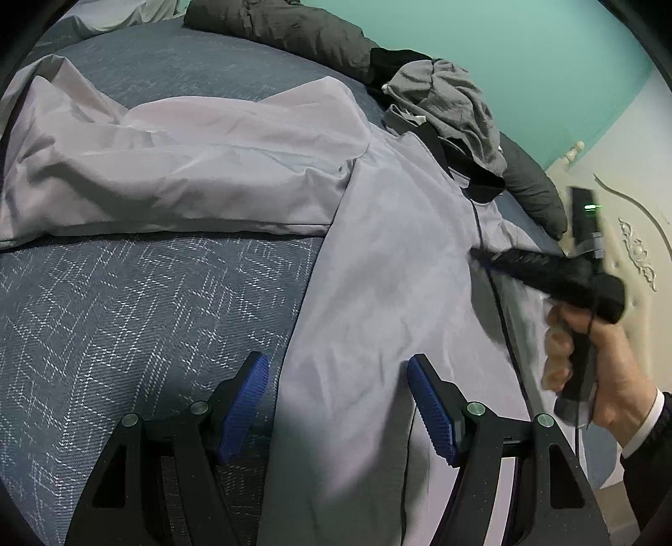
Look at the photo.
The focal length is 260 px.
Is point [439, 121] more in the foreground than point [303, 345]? Nope
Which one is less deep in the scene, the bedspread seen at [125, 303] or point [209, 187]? The bedspread seen at [125, 303]
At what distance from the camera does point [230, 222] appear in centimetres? 12.9 cm
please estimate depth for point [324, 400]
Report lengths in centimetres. 11.0 cm
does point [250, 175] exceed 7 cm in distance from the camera Yep
